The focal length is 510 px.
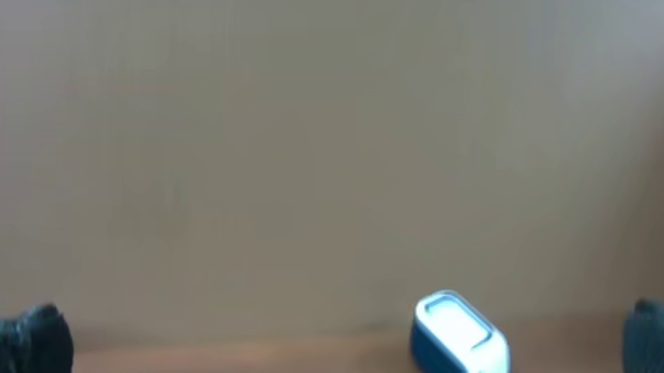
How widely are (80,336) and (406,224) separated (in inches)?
17.73

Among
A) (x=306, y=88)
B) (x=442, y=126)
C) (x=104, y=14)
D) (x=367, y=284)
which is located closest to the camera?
(x=104, y=14)

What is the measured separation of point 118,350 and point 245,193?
26.7 cm

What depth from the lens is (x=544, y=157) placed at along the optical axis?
747mm

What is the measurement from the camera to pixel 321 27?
0.616 meters

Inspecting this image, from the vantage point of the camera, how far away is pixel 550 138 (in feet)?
2.422

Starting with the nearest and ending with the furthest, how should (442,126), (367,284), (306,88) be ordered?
1. (306,88)
2. (442,126)
3. (367,284)

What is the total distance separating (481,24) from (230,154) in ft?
1.218

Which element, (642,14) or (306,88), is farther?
(642,14)

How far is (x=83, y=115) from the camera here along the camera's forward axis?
0.590m

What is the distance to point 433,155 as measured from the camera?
2.311 feet

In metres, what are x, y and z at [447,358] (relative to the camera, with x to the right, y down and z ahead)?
(0.145, 0.214, 0.645)

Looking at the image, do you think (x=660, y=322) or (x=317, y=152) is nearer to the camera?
(x=660, y=322)

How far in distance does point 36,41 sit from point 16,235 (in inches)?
9.00

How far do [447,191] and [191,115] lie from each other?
1.195ft

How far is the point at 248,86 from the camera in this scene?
2.033ft

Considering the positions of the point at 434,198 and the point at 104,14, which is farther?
the point at 434,198

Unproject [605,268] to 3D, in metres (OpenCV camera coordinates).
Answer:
(0.461, 0.139, 0.841)

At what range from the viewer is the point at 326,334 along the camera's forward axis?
0.756m

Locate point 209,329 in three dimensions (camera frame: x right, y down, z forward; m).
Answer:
(-0.166, 0.193, 0.713)

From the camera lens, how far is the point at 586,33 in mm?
698

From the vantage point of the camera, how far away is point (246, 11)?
1.939 feet

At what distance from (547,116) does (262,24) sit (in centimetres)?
42.9
